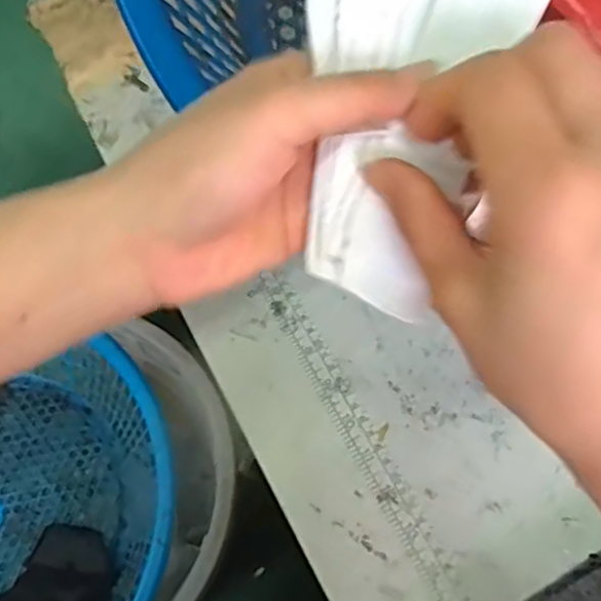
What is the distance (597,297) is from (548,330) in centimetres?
1.6

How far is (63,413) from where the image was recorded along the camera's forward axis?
36.41 inches

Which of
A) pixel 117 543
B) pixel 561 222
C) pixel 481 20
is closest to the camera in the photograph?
pixel 561 222

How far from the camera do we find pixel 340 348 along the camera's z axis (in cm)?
45.4

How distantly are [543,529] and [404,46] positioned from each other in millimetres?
301

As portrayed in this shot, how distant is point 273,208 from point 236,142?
0.189ft

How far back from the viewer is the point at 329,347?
1.490 ft

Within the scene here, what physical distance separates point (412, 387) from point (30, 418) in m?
0.66

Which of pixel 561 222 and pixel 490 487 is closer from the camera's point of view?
pixel 561 222

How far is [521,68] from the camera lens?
19.8 centimetres

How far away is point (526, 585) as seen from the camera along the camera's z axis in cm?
39.6

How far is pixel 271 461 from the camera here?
42.7 centimetres

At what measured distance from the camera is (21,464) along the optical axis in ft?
2.95

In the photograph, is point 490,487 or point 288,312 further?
point 288,312

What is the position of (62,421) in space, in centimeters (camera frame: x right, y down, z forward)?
(-32.4, 16.5, 92.0)

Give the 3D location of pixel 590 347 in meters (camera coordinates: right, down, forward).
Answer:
(0.080, 0.013, 0.187)

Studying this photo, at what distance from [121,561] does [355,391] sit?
0.57 m

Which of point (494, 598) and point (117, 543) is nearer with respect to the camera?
point (494, 598)

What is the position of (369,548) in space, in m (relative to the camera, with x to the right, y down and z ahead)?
(0.041, 0.148, 0.404)

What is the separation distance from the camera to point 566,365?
193 mm

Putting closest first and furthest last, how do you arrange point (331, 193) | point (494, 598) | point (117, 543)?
point (331, 193)
point (494, 598)
point (117, 543)

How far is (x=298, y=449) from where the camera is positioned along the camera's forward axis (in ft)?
1.40

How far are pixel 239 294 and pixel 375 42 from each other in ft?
0.83
